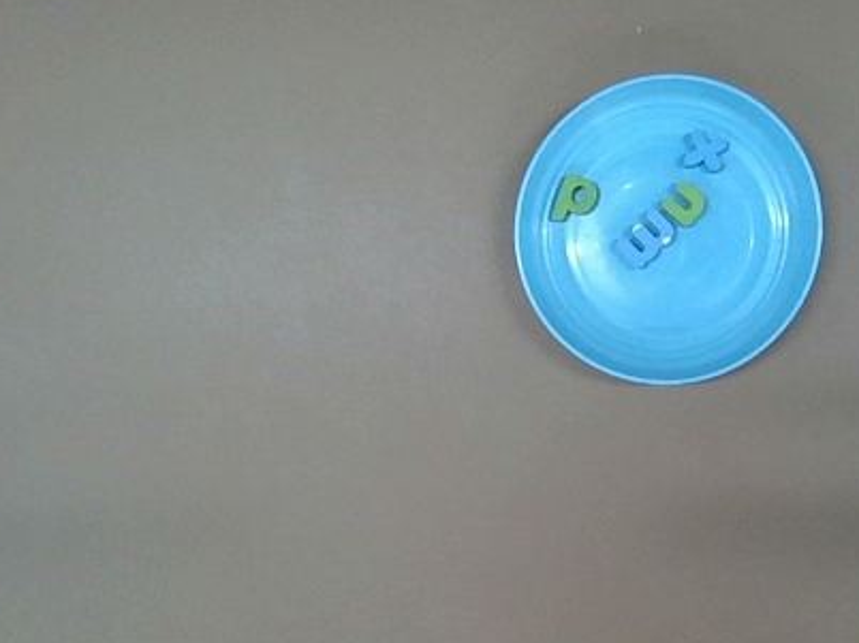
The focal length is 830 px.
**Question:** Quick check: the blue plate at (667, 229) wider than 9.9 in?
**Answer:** no

